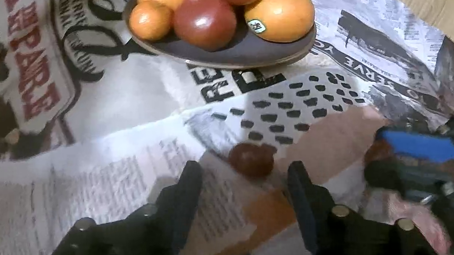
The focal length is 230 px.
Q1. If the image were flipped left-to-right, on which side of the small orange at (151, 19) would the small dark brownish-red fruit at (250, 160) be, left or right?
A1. Left.

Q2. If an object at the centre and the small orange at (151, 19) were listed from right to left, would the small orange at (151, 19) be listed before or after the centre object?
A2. After.

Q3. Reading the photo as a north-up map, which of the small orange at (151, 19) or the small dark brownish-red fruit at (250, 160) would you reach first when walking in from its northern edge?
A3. The small orange.

